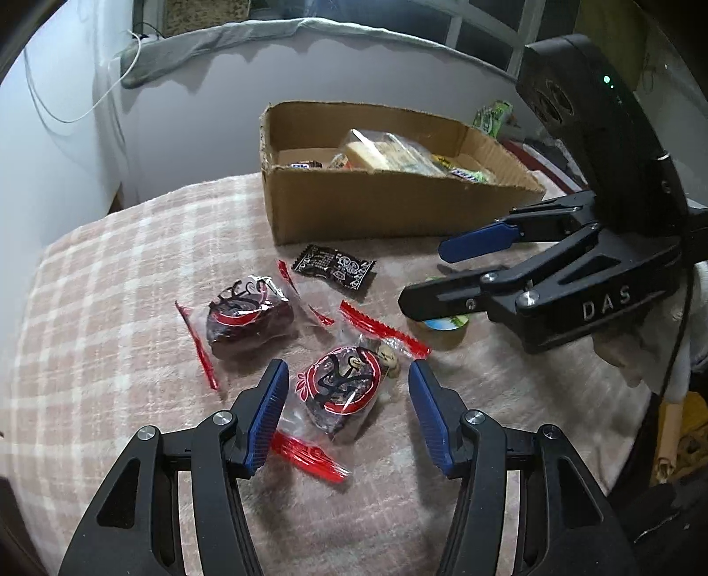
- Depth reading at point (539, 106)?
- Approximately 9.5 cm.
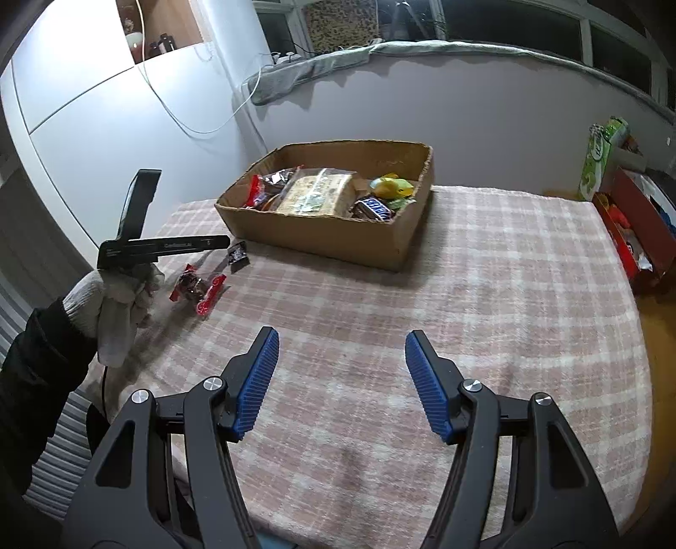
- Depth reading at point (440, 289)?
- Approximately 22.4 cm.
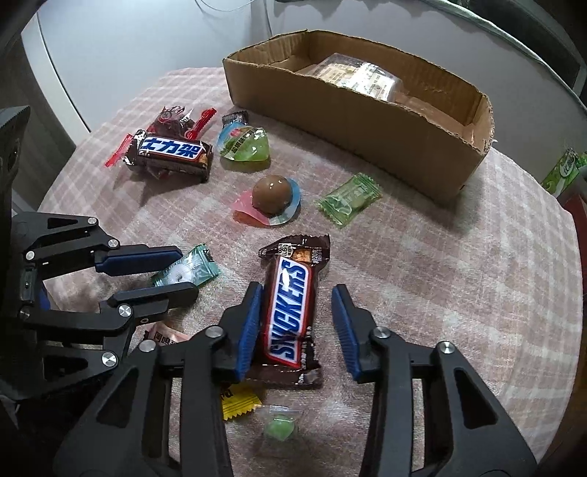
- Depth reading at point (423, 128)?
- Approximately 11.4 cm.
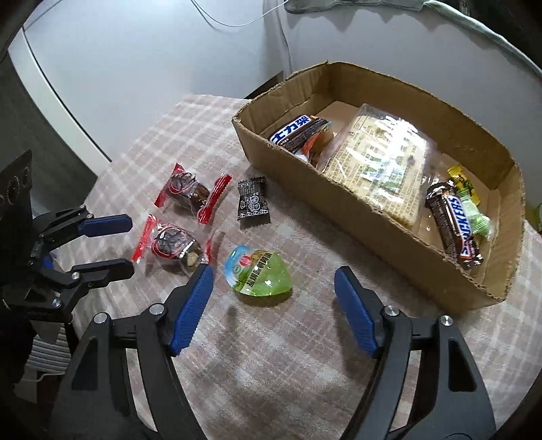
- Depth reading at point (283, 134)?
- Approximately 19.4 cm.
